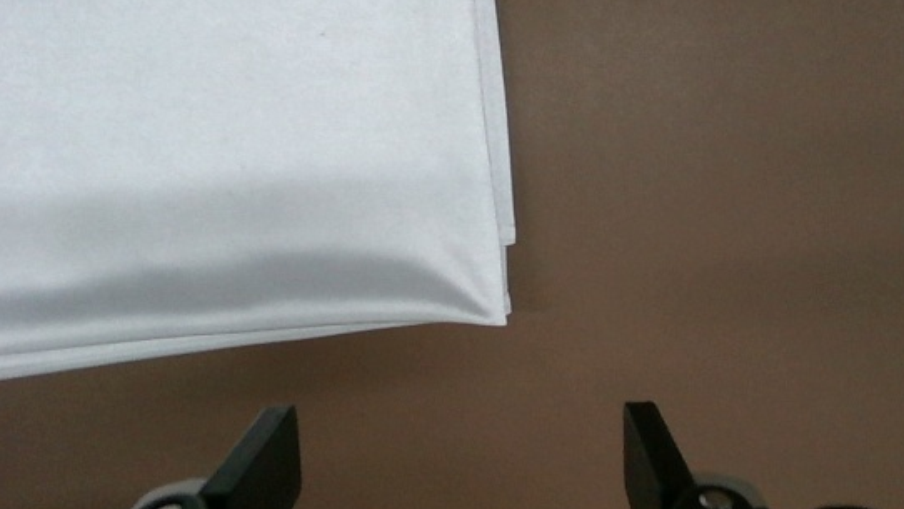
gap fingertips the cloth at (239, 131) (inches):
8.7
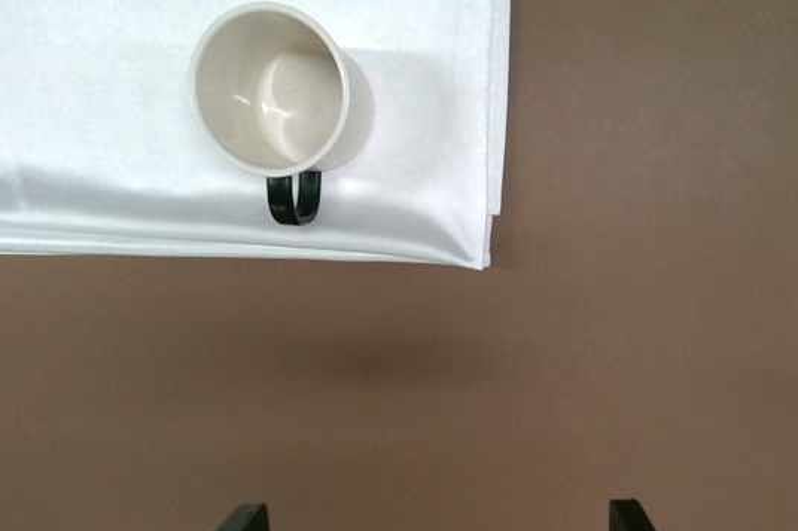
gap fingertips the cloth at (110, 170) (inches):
15.7
